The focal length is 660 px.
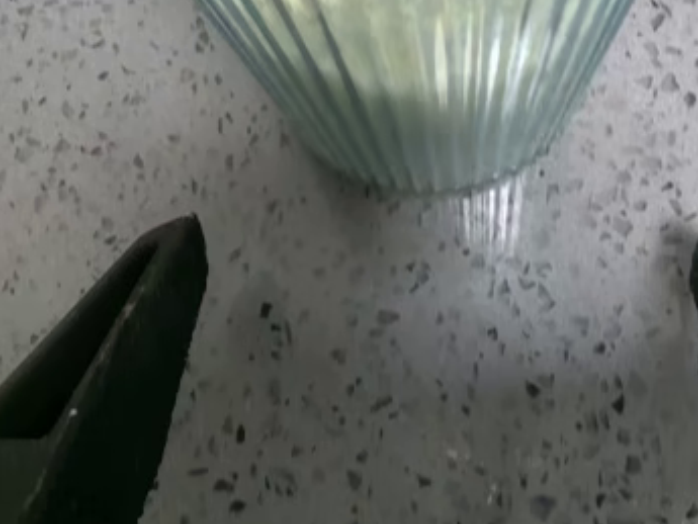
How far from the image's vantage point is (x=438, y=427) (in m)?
0.13

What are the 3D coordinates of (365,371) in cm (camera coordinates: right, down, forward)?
(0.4, 2.2, 13.3)

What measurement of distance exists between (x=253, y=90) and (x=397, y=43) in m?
0.08

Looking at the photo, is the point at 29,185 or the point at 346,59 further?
the point at 29,185

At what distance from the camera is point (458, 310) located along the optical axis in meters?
0.13

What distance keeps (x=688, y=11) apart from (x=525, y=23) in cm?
8.2

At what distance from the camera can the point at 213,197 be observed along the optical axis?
0.485ft

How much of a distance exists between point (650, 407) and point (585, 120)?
0.200 ft

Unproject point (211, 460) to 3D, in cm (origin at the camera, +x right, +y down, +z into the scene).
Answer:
(-2.8, 4.0, 13.4)

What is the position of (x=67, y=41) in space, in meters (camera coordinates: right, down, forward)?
(-0.068, -0.054, 0.164)

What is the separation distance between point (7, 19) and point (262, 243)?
9.1cm

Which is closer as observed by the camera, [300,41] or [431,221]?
[300,41]

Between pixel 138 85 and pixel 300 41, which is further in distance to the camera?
pixel 138 85

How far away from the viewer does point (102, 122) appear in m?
0.16

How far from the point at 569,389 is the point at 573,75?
0.196 ft

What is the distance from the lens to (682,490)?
0.387 feet

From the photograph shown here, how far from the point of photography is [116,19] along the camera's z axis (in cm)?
16.3

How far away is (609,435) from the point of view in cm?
12.2

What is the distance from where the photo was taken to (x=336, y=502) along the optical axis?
0.13 meters

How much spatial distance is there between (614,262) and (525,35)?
2.47 inches

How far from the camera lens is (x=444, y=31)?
0.262 feet
